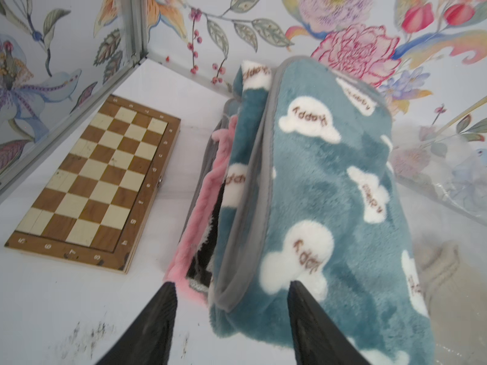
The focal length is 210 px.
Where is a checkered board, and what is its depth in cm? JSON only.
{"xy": [83, 222], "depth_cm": 24.4}
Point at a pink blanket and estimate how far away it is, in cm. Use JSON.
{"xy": [223, 136], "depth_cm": 33.4}
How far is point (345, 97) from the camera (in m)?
0.275
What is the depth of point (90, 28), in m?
0.364
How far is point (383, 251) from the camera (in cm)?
19.9
